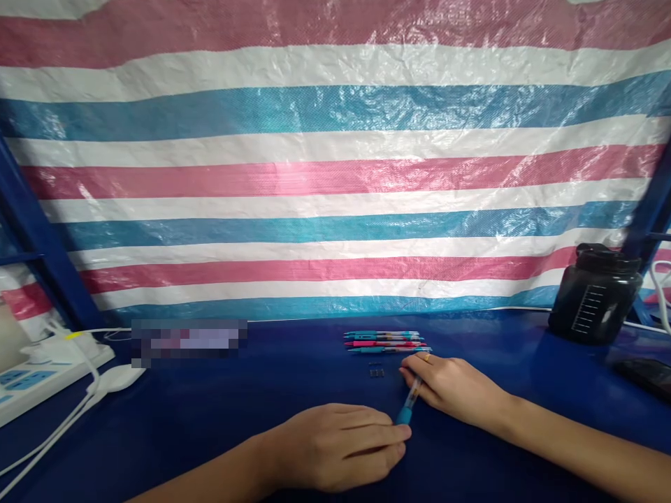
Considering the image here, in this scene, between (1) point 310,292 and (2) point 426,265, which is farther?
(1) point 310,292

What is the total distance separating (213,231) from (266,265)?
0.15m

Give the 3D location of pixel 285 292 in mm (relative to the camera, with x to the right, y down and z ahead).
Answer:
(-121, 137, 582)

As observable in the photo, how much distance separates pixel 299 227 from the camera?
1.599 ft

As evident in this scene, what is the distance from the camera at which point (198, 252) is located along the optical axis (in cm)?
55.4

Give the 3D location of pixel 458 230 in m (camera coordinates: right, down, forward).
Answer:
(0.271, -0.062, 0.461)

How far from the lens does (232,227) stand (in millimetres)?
520

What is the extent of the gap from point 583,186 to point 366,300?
1.766ft

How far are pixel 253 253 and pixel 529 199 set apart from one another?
0.61 m

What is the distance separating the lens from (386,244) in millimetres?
496

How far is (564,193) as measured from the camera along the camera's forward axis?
1.203ft

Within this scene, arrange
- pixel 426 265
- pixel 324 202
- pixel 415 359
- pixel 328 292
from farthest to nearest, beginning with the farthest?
pixel 328 292 → pixel 426 265 → pixel 324 202 → pixel 415 359

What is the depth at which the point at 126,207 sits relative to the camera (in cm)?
51.3

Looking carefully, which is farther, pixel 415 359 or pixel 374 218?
pixel 374 218

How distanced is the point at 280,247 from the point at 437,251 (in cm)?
35.6

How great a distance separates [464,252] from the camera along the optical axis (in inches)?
17.98

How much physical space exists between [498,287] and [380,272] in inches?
10.79

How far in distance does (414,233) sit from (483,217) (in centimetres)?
15.3

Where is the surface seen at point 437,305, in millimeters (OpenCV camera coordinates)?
(241, 169, 506)

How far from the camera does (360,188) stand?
0.42m

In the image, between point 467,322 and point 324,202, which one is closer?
point 324,202

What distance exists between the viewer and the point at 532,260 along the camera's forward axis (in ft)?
1.43

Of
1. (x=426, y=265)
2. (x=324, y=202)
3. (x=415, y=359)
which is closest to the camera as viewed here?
(x=415, y=359)
